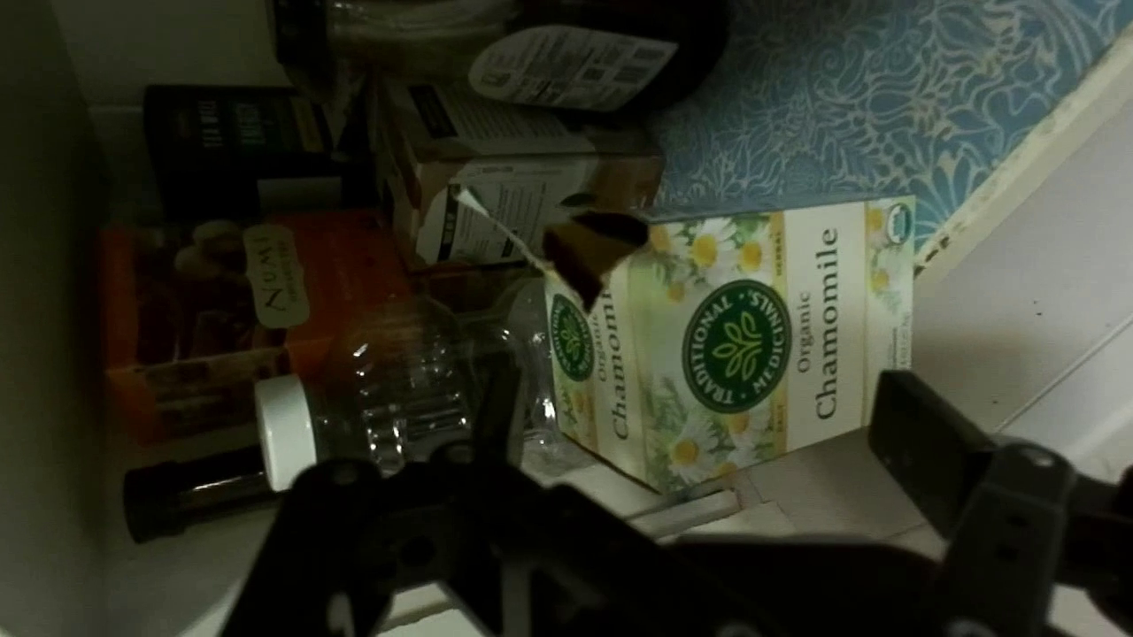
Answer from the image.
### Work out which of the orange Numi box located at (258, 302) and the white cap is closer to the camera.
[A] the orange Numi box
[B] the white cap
B

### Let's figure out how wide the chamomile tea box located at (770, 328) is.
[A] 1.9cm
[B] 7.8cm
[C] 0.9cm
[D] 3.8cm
B

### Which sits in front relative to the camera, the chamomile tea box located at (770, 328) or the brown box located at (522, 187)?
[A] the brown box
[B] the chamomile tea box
B

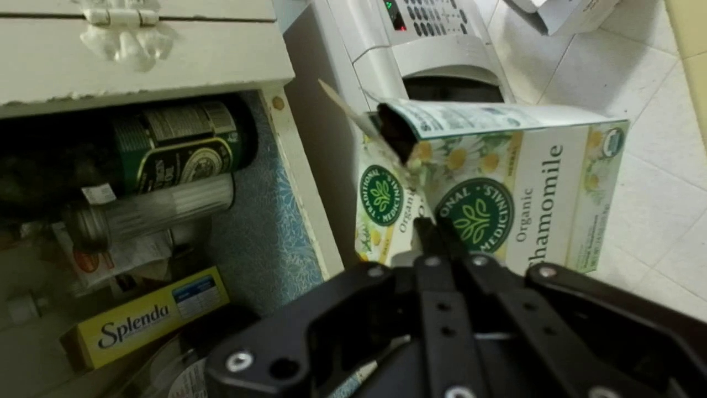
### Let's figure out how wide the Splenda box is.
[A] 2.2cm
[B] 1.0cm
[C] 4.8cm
C

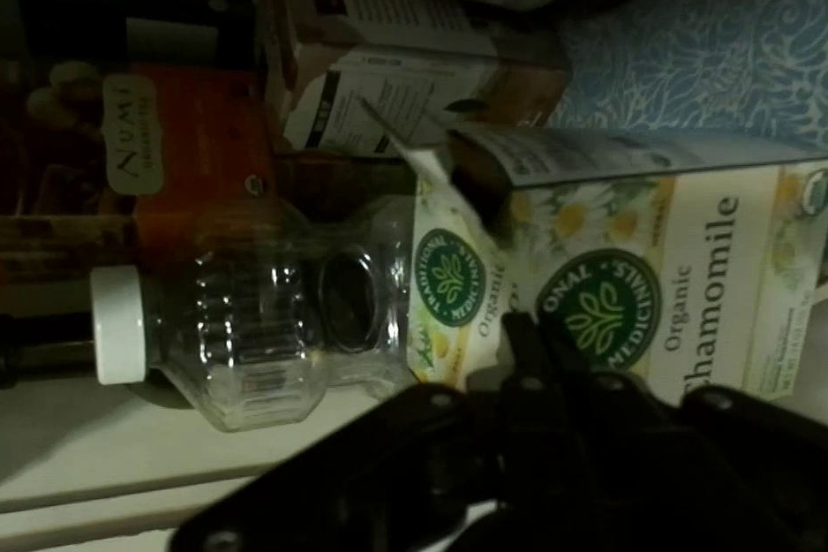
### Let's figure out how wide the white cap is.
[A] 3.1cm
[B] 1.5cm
B

